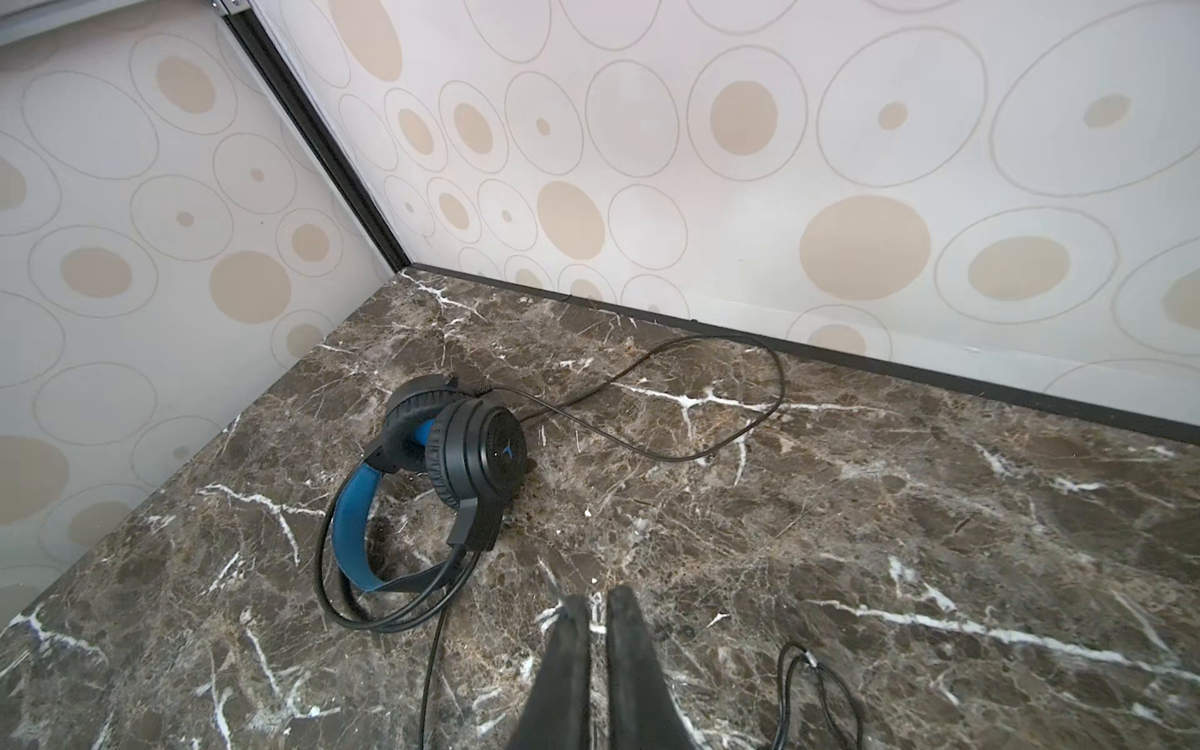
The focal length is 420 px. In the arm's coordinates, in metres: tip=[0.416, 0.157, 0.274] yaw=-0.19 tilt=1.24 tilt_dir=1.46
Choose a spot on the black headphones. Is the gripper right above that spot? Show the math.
Black headphones: at (454, 467)
Going straight down, the gripper lands at: (686, 735)
Error right in the picture ≈ -0.163 m
Error up in the picture ≈ 0.162 m
Picture right, in the arm's axes = (cos(yaw), sin(yaw)) = (cos(-0.19), sin(-0.19)) = (0.982, -0.189)
Picture up, in the arm's axes = (-sin(yaw), cos(yaw)) = (0.189, 0.982)
Move = error right * picture right + error up * picture up = -0.163 * (0.982, -0.189) + 0.162 * (0.189, 0.982) = (-0.129, 0.190) m
New position = tip + move = (0.416, 0.157) + (-0.129, 0.190) = (0.287, 0.347) m
Distance to move = sqrt((-0.129)^2 + 0.190^2) = 0.230 m
Lined up (within 0.02 m)? 0.230 >= 0.02, so no
